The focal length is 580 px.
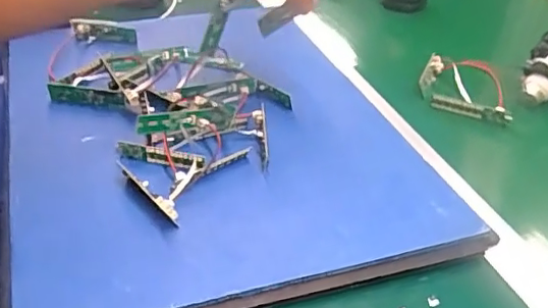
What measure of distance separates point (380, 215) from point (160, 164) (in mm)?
197

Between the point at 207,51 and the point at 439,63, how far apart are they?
27.1 centimetres

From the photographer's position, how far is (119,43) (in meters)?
0.70

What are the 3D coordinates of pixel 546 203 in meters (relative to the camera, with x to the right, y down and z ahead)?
(0.316, 0.058, 0.691)

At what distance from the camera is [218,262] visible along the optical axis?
42.5 centimetres

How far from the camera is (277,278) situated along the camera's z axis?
420mm

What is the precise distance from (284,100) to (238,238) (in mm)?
191

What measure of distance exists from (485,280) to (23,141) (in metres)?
0.41

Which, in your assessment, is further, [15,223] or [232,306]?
[15,223]

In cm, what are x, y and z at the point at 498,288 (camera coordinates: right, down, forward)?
(16.6, 9.9, 43.7)

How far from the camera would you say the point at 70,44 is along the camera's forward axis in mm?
676

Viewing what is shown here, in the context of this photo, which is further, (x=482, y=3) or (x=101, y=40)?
(x=482, y=3)

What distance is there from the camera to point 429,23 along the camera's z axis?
3.217ft

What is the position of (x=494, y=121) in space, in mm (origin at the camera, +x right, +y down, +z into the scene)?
(231, -33, 625)

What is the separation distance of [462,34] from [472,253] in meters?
0.62

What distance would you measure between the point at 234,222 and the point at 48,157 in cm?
18.9

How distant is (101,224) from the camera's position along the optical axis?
1.494 feet

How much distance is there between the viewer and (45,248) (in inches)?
16.96

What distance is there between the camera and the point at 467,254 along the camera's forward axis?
1.502 ft

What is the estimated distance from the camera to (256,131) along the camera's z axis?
55.6 cm

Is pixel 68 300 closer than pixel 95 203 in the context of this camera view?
Yes

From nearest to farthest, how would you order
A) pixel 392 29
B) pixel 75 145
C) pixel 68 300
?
pixel 68 300, pixel 75 145, pixel 392 29

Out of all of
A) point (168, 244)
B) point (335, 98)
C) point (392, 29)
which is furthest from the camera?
point (392, 29)
